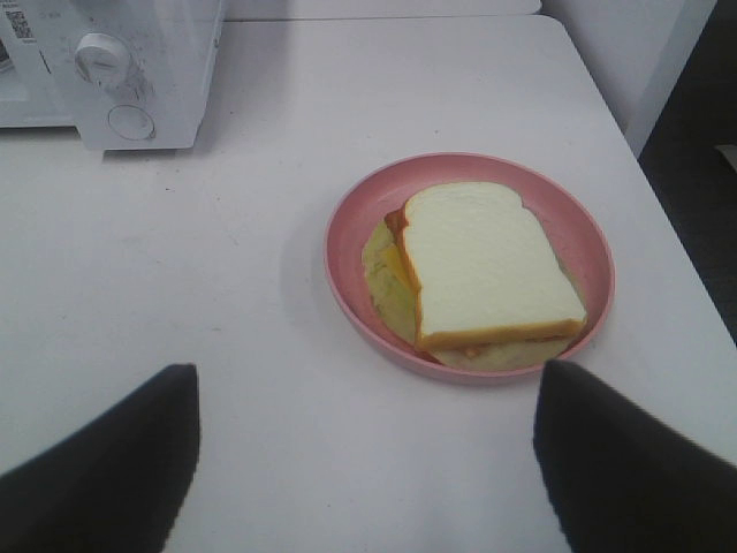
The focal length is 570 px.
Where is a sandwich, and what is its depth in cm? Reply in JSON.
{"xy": [466, 281], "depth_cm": 37.6}
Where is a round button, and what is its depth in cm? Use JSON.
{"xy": [131, 123], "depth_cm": 48.5}
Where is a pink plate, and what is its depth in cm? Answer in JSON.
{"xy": [574, 235], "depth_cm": 45.1}
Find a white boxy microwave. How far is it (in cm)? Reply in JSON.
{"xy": [119, 69], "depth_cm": 42.9}
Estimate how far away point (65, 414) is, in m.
0.371
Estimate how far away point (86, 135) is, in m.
0.492
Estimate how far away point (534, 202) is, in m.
0.472
